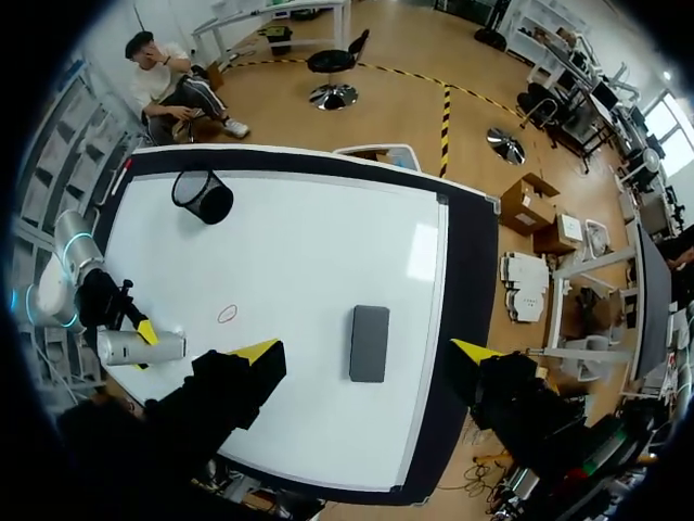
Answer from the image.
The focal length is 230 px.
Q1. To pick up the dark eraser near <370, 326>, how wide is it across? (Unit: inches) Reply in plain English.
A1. I'd say 1.9 inches.

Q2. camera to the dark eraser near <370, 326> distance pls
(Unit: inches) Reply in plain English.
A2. Around 12.1 inches.

